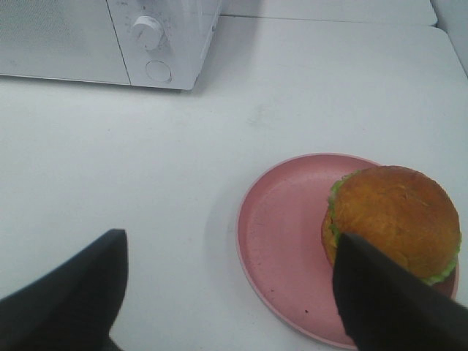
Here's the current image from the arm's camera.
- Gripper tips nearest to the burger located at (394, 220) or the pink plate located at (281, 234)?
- The burger is nearer.
